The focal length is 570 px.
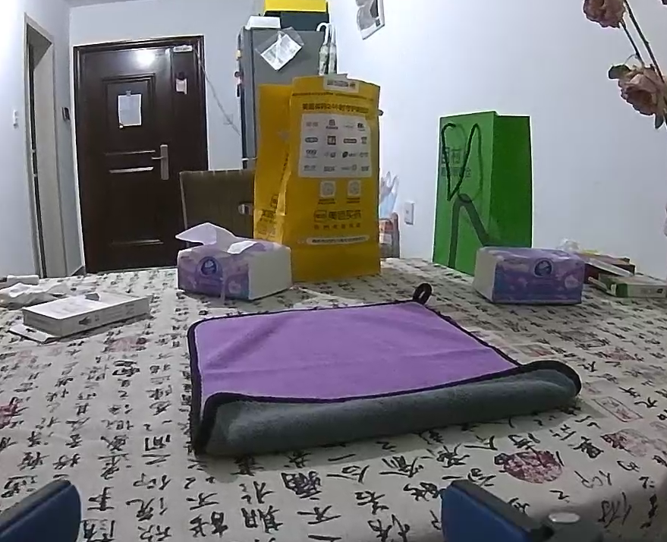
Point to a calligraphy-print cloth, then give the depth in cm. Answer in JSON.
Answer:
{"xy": [113, 416], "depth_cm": 38.3}

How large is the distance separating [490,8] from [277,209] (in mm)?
1116

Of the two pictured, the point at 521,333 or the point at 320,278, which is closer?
the point at 521,333

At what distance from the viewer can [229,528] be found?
25.9 centimetres

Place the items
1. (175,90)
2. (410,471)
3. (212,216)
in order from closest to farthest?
1. (410,471)
2. (212,216)
3. (175,90)

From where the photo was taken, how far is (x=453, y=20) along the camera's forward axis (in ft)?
5.802

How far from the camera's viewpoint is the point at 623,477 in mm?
302

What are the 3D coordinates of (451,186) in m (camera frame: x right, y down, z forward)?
(0.206, -0.149, 0.967)

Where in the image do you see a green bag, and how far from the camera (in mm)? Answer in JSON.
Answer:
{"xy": [481, 190], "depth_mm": 889}

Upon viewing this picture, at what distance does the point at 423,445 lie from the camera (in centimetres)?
35.1

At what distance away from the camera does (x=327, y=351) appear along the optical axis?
0.524 m

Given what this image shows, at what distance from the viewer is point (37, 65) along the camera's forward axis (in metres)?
3.701

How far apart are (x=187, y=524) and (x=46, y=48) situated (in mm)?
4527

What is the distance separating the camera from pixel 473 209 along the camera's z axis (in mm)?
908

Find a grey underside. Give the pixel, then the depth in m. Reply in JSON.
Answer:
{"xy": [367, 416], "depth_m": 0.362}

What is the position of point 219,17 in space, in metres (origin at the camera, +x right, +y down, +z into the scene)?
(-0.942, -2.288, 4.651)

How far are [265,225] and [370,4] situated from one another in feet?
6.674

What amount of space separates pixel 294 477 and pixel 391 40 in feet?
7.735

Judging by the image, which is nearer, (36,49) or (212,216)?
(212,216)

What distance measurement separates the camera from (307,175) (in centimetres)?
80.0

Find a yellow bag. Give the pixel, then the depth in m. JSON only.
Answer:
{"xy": [319, 181], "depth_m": 0.807}
